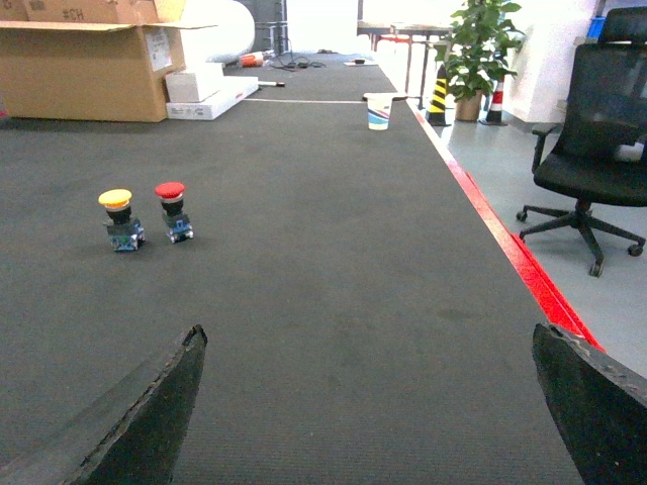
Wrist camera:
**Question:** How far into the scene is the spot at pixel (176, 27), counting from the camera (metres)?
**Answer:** 1.07

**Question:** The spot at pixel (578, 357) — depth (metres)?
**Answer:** 0.08

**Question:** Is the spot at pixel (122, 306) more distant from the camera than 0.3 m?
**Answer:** yes

